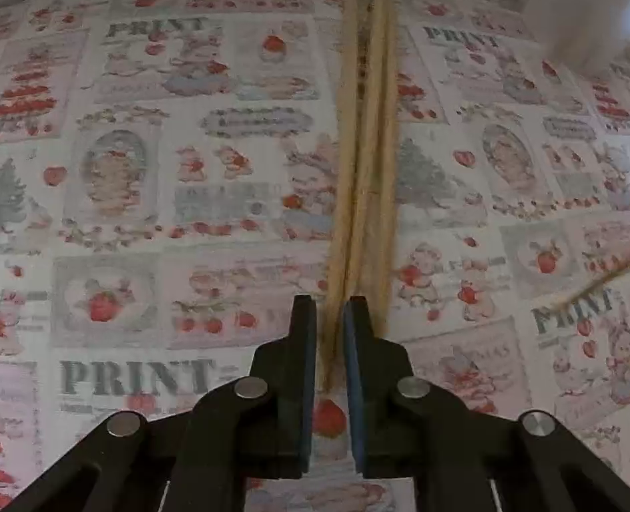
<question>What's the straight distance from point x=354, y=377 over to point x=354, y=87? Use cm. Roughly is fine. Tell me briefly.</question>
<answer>I'd say 13 centimeters.</answer>
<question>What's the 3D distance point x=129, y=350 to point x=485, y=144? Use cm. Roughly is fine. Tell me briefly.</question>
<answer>Roughly 17 centimeters.</answer>
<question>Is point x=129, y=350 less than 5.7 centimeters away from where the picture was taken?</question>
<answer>no</answer>
